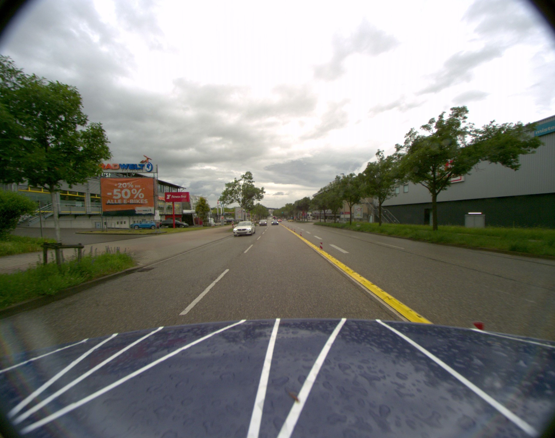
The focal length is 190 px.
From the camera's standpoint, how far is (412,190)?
35.9 meters

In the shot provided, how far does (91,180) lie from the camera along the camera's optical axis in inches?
233

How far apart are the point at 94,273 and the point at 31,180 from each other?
273cm

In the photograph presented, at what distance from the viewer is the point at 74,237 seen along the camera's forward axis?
1596 centimetres

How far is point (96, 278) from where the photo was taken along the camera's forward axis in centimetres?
558

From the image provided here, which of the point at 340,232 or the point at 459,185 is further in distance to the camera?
the point at 459,185

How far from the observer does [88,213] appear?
27337 mm

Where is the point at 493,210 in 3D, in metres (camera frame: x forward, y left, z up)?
(22.89, -25.24, 1.19)

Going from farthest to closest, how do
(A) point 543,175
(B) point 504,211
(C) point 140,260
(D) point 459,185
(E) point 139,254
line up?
(D) point 459,185 → (B) point 504,211 → (A) point 543,175 → (E) point 139,254 → (C) point 140,260

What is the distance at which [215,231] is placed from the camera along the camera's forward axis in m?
25.6

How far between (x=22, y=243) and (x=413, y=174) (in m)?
22.9

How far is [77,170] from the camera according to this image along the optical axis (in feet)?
18.4

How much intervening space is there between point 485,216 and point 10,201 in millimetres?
41006

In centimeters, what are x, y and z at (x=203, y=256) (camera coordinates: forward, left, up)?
(940, 364, -169)

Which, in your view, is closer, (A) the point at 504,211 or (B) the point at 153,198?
(B) the point at 153,198

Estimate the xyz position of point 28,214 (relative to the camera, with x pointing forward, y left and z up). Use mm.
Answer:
(10407, 13348, 352)

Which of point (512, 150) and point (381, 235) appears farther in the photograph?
point (381, 235)

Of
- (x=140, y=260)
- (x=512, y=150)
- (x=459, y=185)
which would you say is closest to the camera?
(x=140, y=260)

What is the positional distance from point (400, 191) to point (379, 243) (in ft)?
106

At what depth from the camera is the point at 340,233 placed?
21912 millimetres

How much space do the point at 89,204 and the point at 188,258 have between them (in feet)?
104

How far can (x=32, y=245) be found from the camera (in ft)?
34.4

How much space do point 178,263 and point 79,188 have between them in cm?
395
